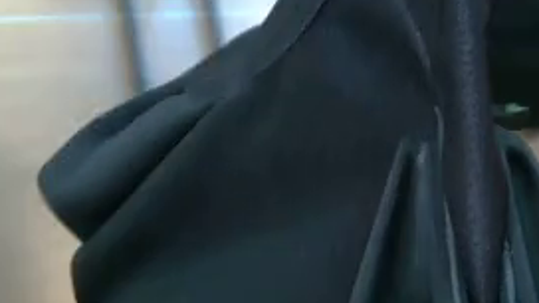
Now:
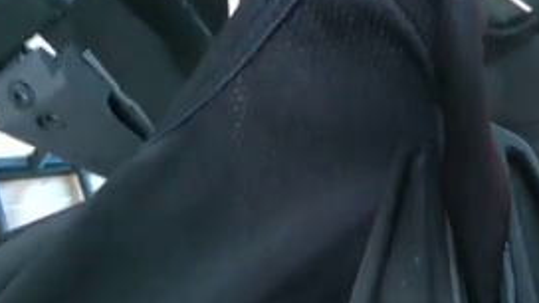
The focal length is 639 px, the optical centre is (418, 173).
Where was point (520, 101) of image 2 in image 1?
out of view
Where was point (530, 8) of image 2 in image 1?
out of view
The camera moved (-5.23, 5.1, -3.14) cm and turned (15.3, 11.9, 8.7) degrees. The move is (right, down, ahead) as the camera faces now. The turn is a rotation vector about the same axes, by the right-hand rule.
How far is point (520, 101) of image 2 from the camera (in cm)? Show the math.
Match in image 1: out of view, so can't triangulate
Depth by eye: about 58.8 cm
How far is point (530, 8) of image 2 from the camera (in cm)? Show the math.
Match in image 1: out of view, so can't triangulate
Depth by eye: about 52.4 cm
